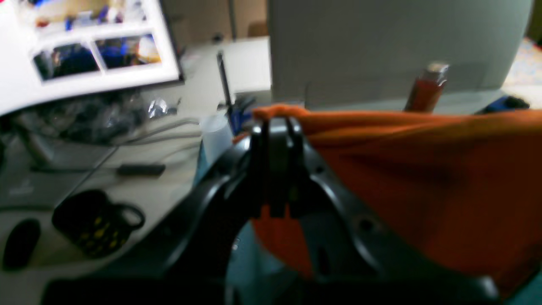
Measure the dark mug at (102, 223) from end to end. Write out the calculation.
Real size ≈ 12.5 cm
Endpoints: (72, 196), (124, 243)
Size in the image = √((124 - 72)² + (243 - 196)²) = 70 px
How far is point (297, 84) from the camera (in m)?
0.65
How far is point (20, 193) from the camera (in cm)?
54.3
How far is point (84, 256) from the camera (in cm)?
41.5
